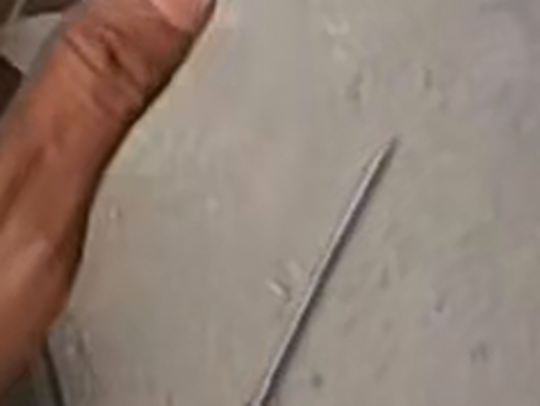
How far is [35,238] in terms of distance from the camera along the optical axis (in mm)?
269

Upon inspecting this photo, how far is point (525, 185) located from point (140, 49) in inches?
11.87

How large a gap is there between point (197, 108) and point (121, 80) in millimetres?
269

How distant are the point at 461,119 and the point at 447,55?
0.022 meters

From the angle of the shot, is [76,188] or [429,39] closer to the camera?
[76,188]

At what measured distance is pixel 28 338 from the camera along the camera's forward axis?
270 millimetres

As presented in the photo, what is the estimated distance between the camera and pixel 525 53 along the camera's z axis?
56.0 centimetres

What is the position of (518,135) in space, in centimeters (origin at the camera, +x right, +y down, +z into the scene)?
(8.3, -2.2, 56.6)

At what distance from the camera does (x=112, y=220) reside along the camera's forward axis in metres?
0.554

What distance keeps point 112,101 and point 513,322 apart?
1.051 feet

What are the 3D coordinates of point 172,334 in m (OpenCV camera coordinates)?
(-0.032, 0.043, 0.562)

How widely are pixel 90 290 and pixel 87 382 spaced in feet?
0.098

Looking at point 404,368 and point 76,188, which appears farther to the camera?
point 404,368

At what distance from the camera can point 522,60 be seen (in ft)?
1.839

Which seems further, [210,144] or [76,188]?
[210,144]

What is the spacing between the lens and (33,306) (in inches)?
10.61

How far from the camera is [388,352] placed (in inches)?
22.54

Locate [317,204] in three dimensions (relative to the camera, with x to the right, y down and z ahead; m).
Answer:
(0.016, 0.000, 0.561)

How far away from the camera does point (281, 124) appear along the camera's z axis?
0.557m

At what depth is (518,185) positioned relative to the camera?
57.0 cm

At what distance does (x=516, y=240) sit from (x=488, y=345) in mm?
37
